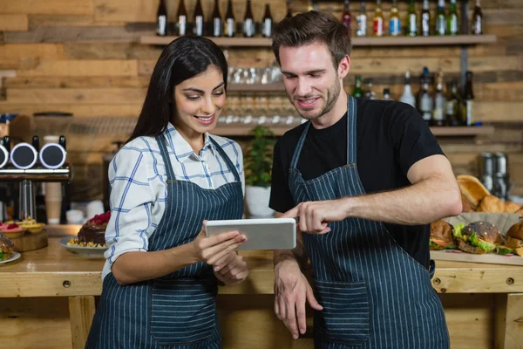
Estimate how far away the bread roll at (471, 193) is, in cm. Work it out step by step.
Edge pixels: (458, 175), (481, 199)
True size ≈ 15.0 cm
Size in pixels = √((481 - 458)² + (199 - 175)²) = 33 px
Focal length ≈ 610 px
Distance from the camera = focal length × true size / size in pixels = 610 × 15.0 / 33 = 277.3 cm
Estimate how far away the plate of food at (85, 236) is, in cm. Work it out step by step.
Edge pixels: (63, 246), (110, 212)
True size ≈ 20.5 cm
Size in pixels = √((110 - 63)² + (246 - 212)²) = 58 px
Distance from the camera = focal length × true size / size in pixels = 610 × 20.5 / 58 = 215.6 cm
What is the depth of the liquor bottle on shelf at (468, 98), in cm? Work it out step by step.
Edge pixels: (468, 70), (468, 125)
True size ≈ 37.6 cm
Size in pixels = 125 - 70 = 55 px
Distance from the camera = focal length × true size / size in pixels = 610 × 37.6 / 55 = 417.0 cm
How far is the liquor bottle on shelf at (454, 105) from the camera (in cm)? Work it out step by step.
Edge pixels: (453, 79), (453, 126)
True size ≈ 31.6 cm
Size in pixels = 126 - 79 = 47 px
Distance from the camera = focal length × true size / size in pixels = 610 × 31.6 / 47 = 410.1 cm
